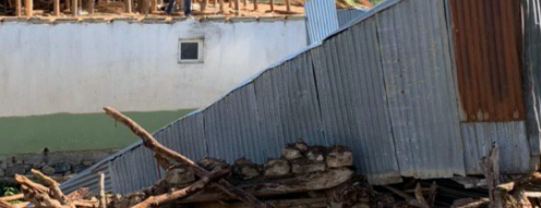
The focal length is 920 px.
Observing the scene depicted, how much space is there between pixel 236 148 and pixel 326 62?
1521mm

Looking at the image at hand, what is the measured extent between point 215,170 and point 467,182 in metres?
2.53

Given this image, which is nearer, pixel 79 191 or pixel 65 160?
pixel 79 191

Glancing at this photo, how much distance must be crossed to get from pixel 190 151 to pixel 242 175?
4.81 feet

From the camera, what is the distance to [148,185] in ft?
36.9

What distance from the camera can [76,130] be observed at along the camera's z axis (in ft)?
57.5

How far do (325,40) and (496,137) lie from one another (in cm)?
201

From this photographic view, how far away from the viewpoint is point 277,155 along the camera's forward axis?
10477 millimetres

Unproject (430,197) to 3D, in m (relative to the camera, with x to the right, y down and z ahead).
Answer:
(1.58, 0.94, 9.53)

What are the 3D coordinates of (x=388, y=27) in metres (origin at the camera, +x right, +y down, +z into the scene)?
(1.20, -0.78, 9.79)

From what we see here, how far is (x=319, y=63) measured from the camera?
10157mm

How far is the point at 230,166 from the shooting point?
9705mm

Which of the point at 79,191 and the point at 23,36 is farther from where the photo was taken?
the point at 23,36

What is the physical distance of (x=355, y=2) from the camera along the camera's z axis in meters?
20.9

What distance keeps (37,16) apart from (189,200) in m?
8.67

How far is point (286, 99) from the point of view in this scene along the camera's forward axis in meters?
10.4

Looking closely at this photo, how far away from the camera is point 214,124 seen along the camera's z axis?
35.6 ft

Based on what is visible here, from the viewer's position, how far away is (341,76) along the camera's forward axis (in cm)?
1005

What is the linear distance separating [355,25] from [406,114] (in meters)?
1.08

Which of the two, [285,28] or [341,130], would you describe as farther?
[285,28]

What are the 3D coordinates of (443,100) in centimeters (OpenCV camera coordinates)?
(172, -3, 963)
